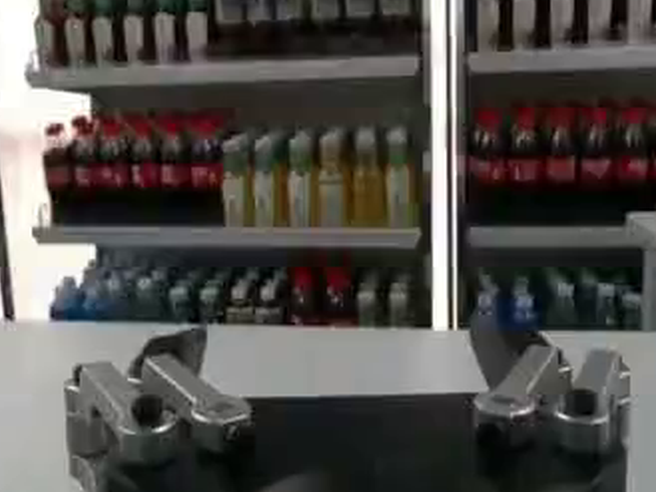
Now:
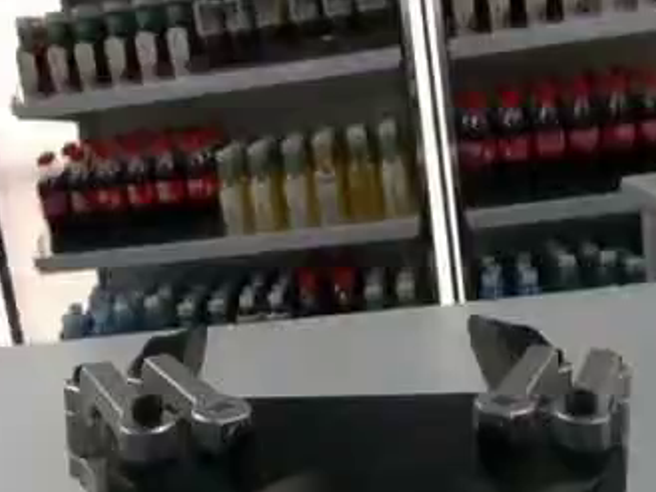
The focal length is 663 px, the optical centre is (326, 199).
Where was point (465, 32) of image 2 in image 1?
[486, 47]
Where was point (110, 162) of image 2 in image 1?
[117, 139]
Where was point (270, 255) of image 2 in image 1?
[267, 251]
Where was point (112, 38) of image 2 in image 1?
[131, 16]
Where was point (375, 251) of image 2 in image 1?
[372, 256]
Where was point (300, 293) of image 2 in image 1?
[293, 292]
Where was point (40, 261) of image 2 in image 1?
[38, 232]
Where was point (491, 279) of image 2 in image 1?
[486, 299]
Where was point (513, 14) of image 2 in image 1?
[537, 34]
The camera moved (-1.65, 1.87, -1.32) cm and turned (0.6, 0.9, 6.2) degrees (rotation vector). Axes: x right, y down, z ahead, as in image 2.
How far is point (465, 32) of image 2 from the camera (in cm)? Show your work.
Same point in image 1: (486, 47)
Lens distortion: small
Without the rotation = (486, 47) rotated by (-0.6, -0.9, -6.2) degrees = (458, 39)
Parallax in x = 458 - 465 = -7 px, too small to triangulate
Depth by eye ≈ 137.9 cm
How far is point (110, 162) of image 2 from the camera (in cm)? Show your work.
Same point in image 1: (117, 139)
Lens distortion: small
Without the rotation = (117, 139) rotated by (-0.6, -0.9, -6.2) degrees = (101, 169)
Parallax in x = 101 - 110 = -9 px, too small to triangulate
Depth by eye ≈ 150.9 cm
